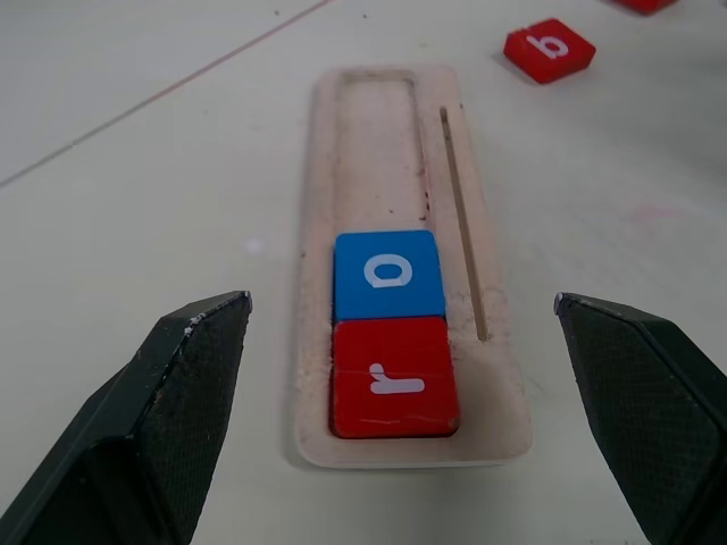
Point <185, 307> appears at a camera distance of 3.4in.
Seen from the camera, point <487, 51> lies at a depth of 8.0in.
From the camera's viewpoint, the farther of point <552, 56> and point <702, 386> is point <552, 56>.
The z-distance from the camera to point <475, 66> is 7.8in.
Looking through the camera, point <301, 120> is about 7.0in away.
